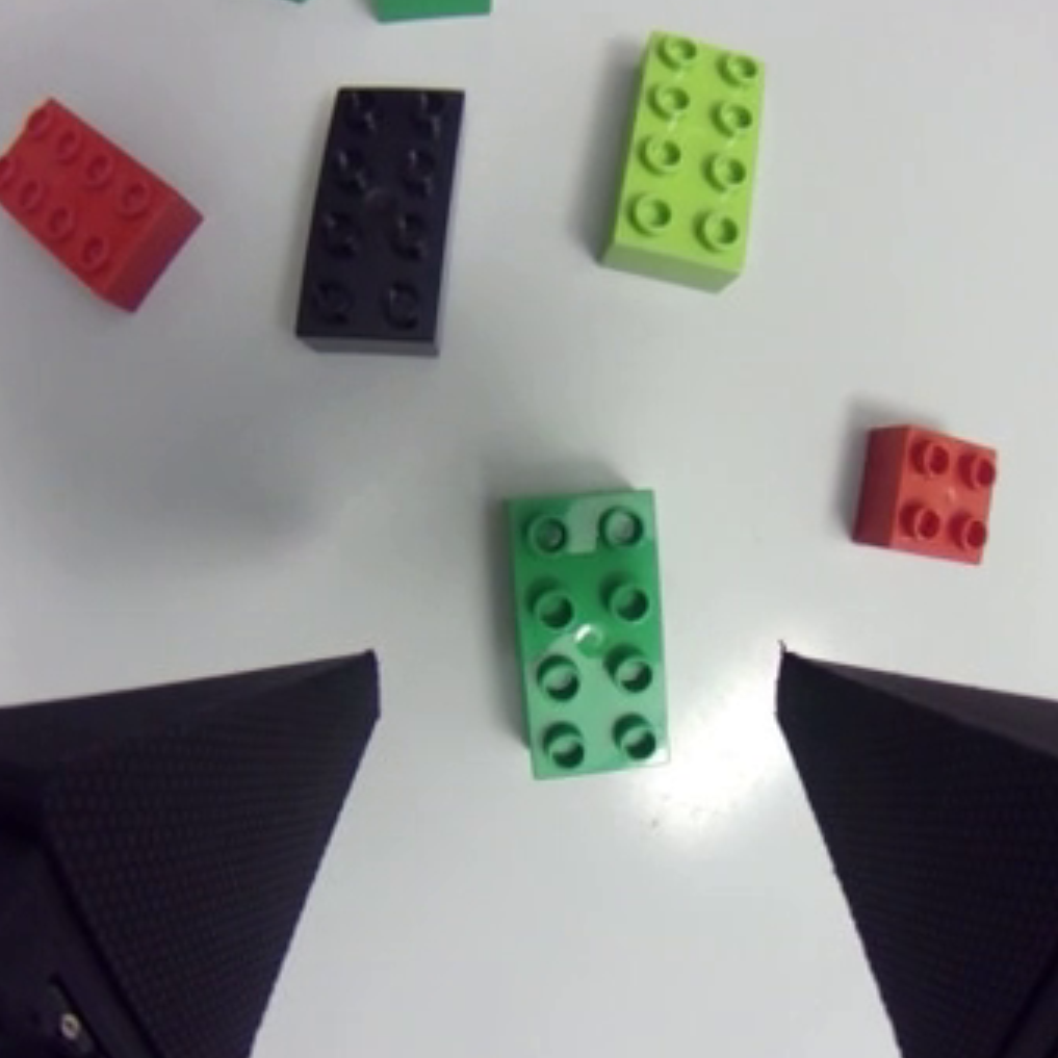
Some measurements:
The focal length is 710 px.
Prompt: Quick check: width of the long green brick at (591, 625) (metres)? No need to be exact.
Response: Probably around 0.03 m.

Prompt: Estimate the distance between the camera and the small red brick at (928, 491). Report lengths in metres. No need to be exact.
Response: About 0.16 m.

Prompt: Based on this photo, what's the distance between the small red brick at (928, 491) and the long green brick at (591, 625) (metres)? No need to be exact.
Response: I'd say 0.09 m.

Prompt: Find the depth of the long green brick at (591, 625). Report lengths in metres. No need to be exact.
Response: 0.15 m, roughly.

